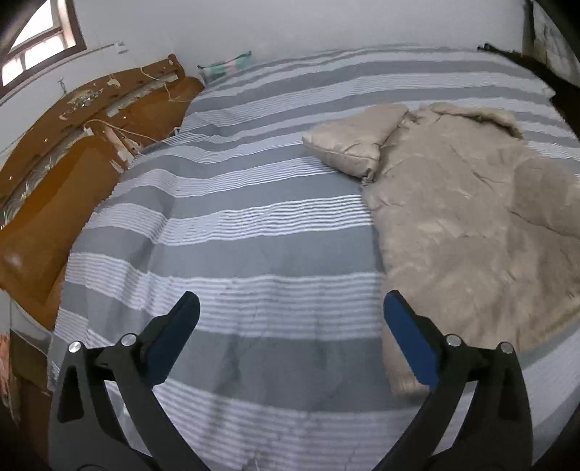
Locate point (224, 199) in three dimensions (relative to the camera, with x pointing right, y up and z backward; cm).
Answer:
(-16.2, 8.3, -53.5)

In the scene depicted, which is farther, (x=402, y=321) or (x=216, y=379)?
(x=216, y=379)

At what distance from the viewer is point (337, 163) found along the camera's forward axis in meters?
0.468

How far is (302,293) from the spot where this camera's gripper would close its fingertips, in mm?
177

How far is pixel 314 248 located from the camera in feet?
1.144

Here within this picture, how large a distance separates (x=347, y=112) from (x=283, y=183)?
0.483 meters

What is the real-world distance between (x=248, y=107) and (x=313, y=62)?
0.417 meters

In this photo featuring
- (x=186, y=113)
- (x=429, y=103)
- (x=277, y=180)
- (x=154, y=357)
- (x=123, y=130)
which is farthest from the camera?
(x=186, y=113)

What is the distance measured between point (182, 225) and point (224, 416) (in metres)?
0.441

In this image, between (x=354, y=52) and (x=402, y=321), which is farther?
(x=354, y=52)

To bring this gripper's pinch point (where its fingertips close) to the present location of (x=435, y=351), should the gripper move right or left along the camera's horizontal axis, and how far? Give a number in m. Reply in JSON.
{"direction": "right", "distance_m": 0.051}

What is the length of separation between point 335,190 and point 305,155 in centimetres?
19.3

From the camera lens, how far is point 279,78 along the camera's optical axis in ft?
2.956

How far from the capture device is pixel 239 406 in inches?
8.10

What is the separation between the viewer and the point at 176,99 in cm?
111.3

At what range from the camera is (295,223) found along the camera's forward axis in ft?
1.325

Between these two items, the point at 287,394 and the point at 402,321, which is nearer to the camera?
the point at 402,321

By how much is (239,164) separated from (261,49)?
123.0 centimetres

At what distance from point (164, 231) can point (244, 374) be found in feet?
1.429

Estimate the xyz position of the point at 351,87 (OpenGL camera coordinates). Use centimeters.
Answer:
(26.3, 61.7, -78.5)

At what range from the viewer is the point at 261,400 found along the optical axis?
208mm

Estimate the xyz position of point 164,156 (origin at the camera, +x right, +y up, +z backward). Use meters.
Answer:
(-0.478, 0.290, -0.721)

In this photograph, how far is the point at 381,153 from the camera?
0.426 m

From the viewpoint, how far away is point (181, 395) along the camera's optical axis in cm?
22.5

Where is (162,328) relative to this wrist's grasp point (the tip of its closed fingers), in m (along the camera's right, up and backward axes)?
(-0.050, -0.003, 0.059)

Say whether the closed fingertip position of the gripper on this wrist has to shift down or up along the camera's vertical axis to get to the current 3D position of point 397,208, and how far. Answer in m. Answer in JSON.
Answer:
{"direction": "up", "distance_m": 0.071}

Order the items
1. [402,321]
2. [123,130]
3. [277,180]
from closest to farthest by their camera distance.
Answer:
[402,321]
[277,180]
[123,130]
